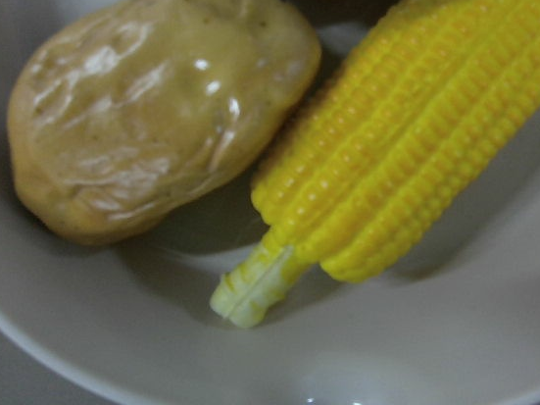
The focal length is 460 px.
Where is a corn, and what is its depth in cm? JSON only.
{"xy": [436, 121], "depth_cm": 12.4}
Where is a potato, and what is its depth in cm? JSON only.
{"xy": [152, 101], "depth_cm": 11.4}
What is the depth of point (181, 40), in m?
0.12
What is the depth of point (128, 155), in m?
0.12
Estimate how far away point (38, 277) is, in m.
0.12
